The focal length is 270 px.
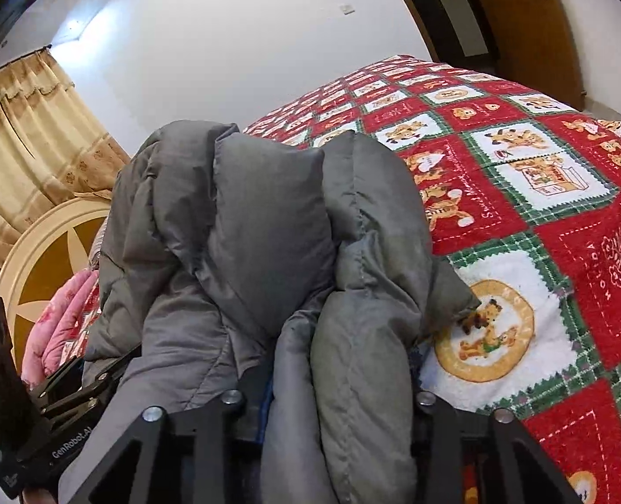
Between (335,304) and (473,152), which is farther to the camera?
(473,152)

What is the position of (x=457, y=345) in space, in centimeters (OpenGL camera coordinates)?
(6.5, -4.1, -10.2)

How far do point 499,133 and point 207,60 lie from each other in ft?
7.67

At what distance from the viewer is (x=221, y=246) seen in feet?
0.38

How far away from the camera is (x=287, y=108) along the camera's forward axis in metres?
1.01

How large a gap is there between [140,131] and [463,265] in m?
2.79

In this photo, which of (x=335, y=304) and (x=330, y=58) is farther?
(x=330, y=58)

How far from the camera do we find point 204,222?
120mm

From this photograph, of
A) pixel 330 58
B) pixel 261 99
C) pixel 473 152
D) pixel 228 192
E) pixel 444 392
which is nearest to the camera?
pixel 444 392

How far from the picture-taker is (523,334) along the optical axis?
0.09 meters

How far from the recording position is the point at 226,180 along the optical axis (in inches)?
4.52

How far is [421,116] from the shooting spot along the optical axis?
291mm

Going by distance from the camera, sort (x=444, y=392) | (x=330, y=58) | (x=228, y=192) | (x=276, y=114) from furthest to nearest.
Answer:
(x=330, y=58) > (x=276, y=114) > (x=228, y=192) > (x=444, y=392)

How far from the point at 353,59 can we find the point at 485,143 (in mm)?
2034

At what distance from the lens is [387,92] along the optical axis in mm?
458

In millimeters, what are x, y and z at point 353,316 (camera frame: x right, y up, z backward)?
(15, -22, -90)

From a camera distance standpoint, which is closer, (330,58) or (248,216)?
(248,216)

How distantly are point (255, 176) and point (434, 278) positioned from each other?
0.290 feet

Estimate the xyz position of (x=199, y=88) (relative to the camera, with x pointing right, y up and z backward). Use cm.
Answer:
(-95.4, 141.2, -184.7)

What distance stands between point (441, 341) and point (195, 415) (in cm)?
10.5

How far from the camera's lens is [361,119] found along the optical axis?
1.273 ft

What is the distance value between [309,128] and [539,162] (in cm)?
43.7

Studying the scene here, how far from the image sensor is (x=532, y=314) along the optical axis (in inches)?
3.45
